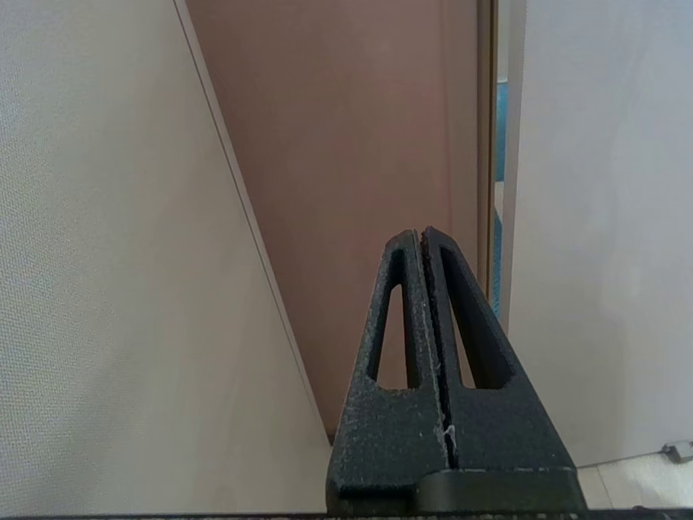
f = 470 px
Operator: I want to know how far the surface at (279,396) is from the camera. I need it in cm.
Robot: Close to 55.3 centimetres.
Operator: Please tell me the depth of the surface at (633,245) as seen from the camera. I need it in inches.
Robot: 20.4 inches.
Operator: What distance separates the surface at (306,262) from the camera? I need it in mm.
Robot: The surface at (306,262) sits about 697 millimetres away.
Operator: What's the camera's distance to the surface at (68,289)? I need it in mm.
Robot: The depth is 234 millimetres.
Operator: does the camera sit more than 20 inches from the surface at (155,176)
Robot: No.
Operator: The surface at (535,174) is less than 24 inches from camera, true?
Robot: Yes.
